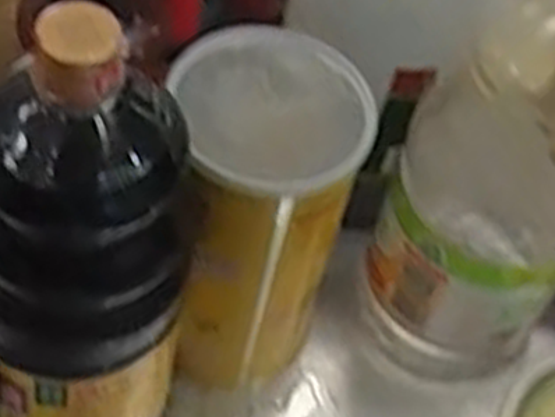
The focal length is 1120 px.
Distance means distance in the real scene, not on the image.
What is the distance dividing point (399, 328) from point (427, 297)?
0.053 m

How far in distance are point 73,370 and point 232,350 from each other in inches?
5.50

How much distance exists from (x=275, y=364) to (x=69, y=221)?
25.1 centimetres

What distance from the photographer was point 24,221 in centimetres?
45.6

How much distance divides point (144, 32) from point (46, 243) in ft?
0.437

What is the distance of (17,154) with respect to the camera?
1.458 feet

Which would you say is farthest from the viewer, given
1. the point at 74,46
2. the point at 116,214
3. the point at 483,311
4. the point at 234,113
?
the point at 483,311

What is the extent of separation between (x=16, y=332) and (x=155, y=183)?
0.374 feet

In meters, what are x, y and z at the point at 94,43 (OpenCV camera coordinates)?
(-0.068, -0.061, 0.407)

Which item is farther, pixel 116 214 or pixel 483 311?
pixel 483 311

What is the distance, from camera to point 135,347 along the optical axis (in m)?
0.521

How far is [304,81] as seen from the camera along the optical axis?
1.790 feet

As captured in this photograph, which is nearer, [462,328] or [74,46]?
[74,46]

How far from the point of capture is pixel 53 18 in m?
0.413

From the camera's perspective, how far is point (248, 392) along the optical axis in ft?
2.160

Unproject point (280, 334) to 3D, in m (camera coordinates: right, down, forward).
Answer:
(0.002, 0.073, 0.654)

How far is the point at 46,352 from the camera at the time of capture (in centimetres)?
50.7

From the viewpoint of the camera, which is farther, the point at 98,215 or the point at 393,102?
the point at 393,102

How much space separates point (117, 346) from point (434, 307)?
0.203 m

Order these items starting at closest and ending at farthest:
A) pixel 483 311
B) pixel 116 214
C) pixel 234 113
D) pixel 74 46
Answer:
pixel 74 46 < pixel 116 214 < pixel 234 113 < pixel 483 311

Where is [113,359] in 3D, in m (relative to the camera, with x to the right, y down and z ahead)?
(-0.076, 0.070, 0.518)

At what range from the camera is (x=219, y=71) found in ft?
1.791

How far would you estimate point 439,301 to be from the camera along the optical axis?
2.073ft
